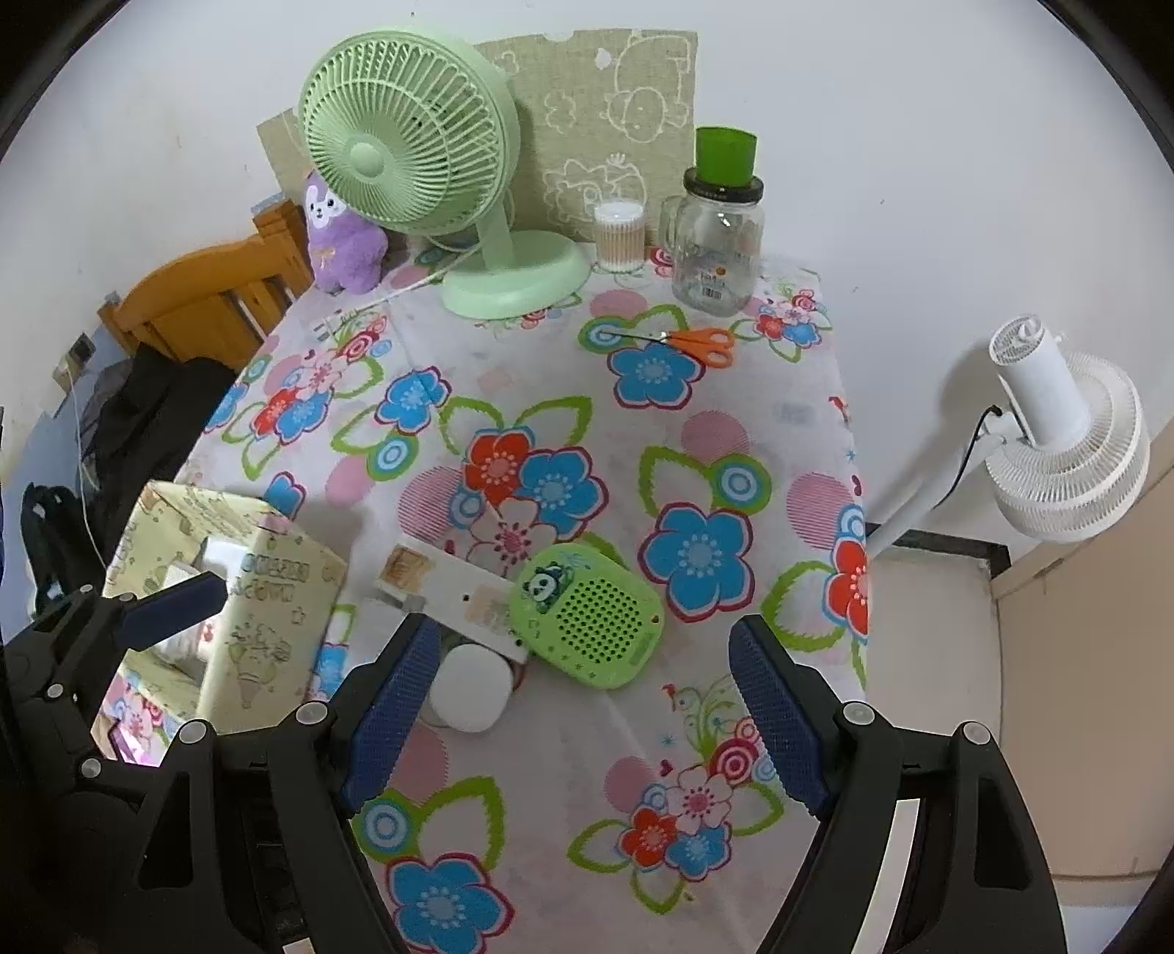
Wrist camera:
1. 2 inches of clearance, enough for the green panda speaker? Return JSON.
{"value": false}
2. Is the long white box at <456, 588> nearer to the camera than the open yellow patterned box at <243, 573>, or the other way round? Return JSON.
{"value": "open yellow patterned box"}
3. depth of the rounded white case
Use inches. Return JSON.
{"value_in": 9.8}
